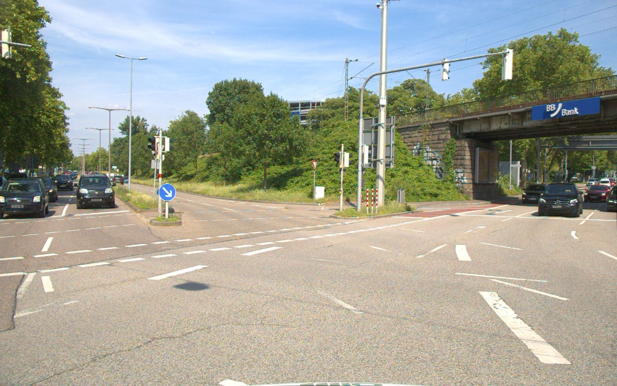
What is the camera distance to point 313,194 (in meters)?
40.1

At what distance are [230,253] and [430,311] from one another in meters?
5.84

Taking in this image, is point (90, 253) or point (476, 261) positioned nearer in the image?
point (476, 261)

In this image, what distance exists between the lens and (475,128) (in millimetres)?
41526

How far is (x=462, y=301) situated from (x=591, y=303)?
1673mm

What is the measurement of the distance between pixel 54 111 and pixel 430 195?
119 feet

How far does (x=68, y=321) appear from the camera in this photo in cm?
599

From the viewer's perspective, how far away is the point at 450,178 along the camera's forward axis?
42716 mm

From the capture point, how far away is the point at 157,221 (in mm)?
18079

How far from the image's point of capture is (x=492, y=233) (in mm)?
16222

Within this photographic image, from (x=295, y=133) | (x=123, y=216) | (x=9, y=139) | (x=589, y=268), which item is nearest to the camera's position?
(x=589, y=268)

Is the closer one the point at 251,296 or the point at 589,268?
the point at 251,296

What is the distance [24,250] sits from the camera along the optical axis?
1204cm

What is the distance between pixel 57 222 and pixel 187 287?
1342cm

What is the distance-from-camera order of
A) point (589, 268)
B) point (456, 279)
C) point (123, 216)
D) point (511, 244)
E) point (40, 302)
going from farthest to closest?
1. point (123, 216)
2. point (511, 244)
3. point (589, 268)
4. point (456, 279)
5. point (40, 302)

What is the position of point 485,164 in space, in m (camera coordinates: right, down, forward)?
(14.75, -2.10, 44.64)

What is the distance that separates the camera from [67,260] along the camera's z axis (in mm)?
10404

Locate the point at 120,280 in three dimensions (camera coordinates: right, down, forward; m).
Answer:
(-3.09, 1.39, 8.28)

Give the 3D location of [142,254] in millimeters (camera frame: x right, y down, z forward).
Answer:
(-3650, 1317, 11071)

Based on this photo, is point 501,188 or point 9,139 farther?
point 9,139

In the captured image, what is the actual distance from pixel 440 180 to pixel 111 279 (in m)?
37.5

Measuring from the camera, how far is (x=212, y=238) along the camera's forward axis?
14215mm

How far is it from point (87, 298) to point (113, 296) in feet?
1.13
